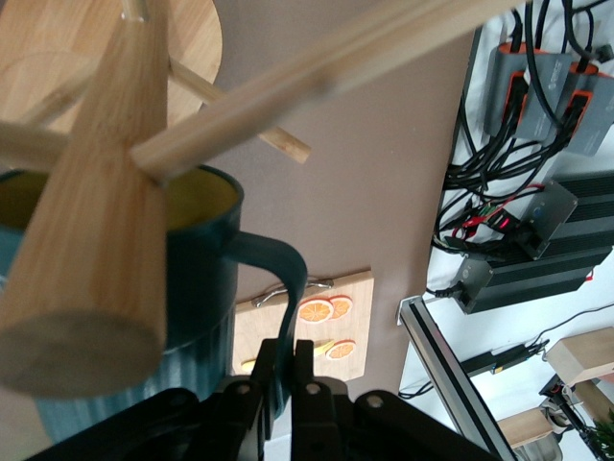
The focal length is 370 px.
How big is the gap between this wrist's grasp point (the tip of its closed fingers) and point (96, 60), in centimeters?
25.9

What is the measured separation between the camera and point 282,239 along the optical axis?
46.1 cm

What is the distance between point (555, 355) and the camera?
3.515 ft

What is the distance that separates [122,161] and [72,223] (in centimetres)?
2.2

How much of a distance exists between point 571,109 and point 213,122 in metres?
0.467

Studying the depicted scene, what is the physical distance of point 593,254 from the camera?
612 mm

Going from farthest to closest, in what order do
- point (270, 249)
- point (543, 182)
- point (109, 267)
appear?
point (543, 182), point (270, 249), point (109, 267)

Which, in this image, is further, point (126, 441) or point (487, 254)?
point (487, 254)

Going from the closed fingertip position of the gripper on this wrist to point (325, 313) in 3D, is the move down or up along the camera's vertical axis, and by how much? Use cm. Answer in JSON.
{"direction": "down", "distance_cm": 5.6}

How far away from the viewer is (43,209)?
0.246ft

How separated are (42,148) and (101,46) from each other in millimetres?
226

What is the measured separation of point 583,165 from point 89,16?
0.618 meters

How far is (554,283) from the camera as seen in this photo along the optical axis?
0.647 metres

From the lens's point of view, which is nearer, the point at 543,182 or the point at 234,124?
the point at 234,124

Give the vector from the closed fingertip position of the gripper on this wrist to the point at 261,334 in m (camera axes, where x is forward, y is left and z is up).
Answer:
(0.398, 0.063, -0.089)

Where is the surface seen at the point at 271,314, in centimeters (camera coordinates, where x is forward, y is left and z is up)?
(53.4, 5.6, -11.5)

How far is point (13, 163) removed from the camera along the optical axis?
3.46 inches

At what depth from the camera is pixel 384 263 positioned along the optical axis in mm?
551

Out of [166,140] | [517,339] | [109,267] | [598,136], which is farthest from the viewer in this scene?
[517,339]

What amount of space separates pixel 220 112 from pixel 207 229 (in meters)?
0.038

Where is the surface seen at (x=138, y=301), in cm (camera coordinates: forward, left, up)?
(6.4, 3.0, -1.1)

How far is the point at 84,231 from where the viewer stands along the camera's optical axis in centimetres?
6.9

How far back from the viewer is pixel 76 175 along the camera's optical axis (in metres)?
0.081

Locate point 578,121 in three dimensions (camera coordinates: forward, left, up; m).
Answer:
(0.416, -0.303, 0.127)

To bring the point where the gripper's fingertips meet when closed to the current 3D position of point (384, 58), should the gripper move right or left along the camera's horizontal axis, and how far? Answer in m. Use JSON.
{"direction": "right", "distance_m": 0.024}

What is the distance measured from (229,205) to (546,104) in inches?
15.05

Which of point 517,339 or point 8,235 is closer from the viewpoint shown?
point 8,235
